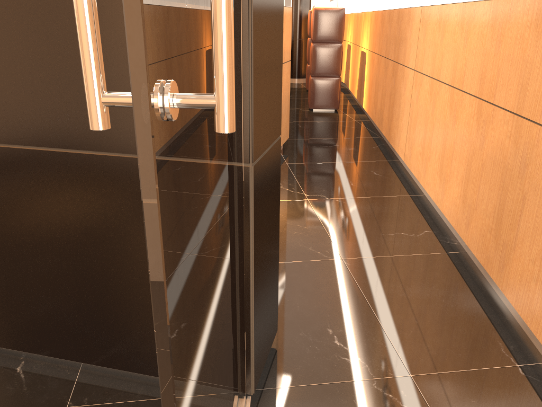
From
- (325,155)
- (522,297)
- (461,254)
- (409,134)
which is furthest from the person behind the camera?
(325,155)

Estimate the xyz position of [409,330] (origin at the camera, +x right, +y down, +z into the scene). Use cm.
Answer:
(64, 59, 218)

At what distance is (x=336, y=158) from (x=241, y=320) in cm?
359

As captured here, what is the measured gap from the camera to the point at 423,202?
3723mm

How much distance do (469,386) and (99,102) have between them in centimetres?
184

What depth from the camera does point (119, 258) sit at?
5.39 ft

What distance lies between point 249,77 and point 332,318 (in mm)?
1361

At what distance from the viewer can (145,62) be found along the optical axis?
0.46m

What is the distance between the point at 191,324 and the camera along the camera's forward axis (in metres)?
0.72

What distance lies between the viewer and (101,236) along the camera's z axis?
1626mm

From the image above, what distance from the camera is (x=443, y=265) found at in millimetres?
2761

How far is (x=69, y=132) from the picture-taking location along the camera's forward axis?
4.95 ft

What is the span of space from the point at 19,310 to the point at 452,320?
6.27 ft

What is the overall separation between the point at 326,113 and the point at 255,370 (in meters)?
5.92

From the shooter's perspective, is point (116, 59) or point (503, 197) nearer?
point (116, 59)

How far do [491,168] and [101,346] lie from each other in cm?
206

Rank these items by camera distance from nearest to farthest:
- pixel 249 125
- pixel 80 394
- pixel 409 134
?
1. pixel 249 125
2. pixel 80 394
3. pixel 409 134

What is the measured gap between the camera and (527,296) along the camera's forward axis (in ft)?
6.74

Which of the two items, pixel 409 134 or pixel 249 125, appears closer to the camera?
pixel 249 125

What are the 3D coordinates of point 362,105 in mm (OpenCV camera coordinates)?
(1394, -1482, 7125)

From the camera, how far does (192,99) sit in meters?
0.54

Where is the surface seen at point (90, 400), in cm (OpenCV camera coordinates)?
(-68, 74, 176)
